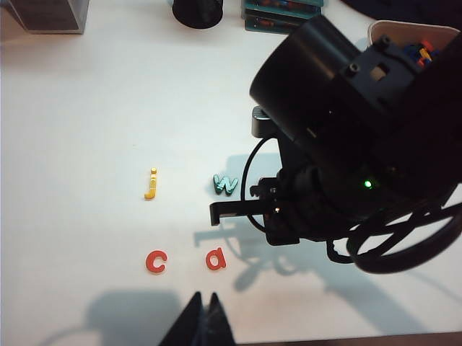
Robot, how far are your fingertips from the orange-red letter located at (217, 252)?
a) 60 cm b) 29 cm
b
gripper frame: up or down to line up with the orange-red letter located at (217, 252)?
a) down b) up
a
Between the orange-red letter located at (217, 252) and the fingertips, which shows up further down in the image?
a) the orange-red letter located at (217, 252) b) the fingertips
b
